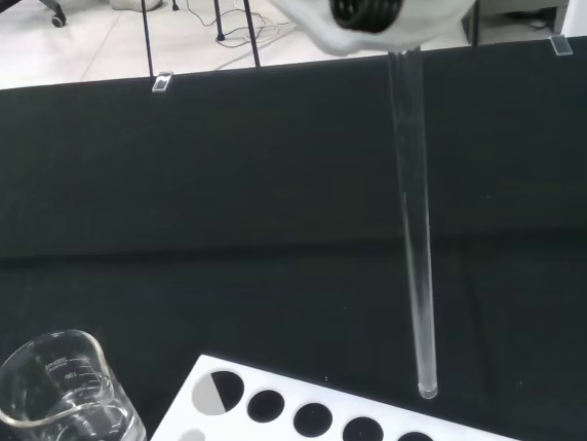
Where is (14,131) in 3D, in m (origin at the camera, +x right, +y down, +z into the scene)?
(-0.344, -0.110, 0.787)

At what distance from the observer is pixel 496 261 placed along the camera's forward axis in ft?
1.747

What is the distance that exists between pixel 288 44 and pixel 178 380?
2.163 m

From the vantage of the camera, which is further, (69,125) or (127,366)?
(69,125)

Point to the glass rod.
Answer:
[415, 225]

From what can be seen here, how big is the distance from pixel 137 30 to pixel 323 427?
258.4cm

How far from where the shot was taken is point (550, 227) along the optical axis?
554 millimetres

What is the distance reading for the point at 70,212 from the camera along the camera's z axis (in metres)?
0.654

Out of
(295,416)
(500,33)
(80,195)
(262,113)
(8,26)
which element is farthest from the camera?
(8,26)

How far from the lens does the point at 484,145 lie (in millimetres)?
650

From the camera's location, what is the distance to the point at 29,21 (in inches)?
112.75

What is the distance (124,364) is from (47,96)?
481 millimetres

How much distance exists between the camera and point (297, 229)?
23.31 inches

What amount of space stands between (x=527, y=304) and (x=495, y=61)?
383mm

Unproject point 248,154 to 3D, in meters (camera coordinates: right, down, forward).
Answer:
(-0.049, -0.073, 0.691)

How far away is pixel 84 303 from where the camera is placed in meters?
0.556

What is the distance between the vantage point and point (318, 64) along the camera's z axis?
81.8 centimetres

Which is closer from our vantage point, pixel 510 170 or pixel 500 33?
pixel 510 170
